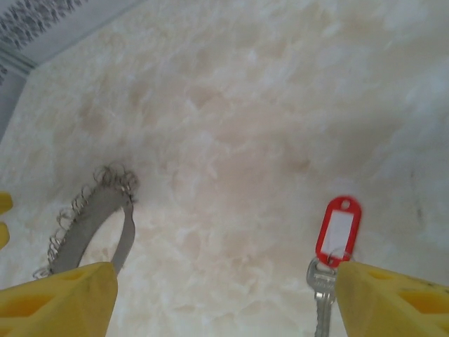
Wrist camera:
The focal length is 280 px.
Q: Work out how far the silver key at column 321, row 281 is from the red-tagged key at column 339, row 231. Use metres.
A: 0.035 m.
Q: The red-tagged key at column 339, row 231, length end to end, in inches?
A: 1.9 in.
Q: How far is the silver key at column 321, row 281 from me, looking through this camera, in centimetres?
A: 17.9 cm.
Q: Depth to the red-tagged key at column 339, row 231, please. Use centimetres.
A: 18.4 cm.
